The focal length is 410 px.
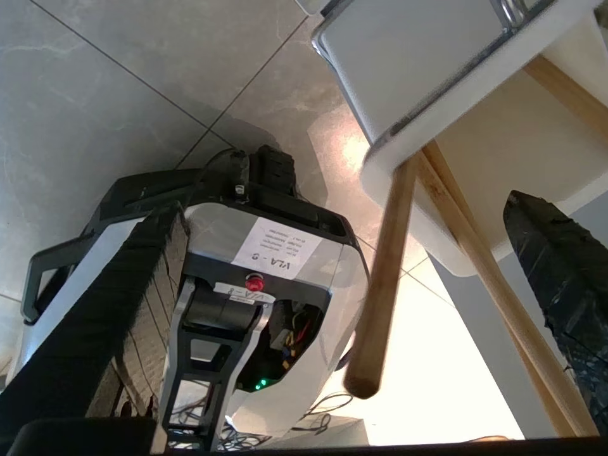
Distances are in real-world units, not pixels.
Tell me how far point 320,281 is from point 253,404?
1.322ft

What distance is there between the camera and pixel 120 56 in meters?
0.600

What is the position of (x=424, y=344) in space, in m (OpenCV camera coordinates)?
(0.372, 0.362, 1.269)

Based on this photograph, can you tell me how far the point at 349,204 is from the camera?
0.845m

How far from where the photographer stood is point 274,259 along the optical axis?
602 millimetres

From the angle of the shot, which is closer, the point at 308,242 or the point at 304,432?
the point at 308,242

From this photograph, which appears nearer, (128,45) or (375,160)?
(375,160)

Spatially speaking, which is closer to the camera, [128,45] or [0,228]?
[128,45]

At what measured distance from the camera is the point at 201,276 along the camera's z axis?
2.040ft

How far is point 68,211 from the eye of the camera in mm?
798

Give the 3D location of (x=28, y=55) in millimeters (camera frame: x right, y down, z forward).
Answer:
(-388, -243, 591)

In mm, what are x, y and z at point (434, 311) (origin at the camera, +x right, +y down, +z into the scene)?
(367, 238, 1154)

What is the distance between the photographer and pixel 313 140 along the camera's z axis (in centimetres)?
72.7

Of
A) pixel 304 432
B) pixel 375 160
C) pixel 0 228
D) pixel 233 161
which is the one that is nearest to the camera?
pixel 375 160

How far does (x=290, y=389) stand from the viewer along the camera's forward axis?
862mm

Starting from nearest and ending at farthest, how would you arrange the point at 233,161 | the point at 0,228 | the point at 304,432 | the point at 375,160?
the point at 375,160 → the point at 233,161 → the point at 0,228 → the point at 304,432

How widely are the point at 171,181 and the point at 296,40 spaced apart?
0.277 metres

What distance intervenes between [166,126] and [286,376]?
52.4cm

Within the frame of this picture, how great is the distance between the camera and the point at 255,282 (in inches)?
24.83

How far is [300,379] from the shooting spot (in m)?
0.841

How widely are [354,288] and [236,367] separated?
28.3 cm

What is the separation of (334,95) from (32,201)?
585mm

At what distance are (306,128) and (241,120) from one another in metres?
0.110
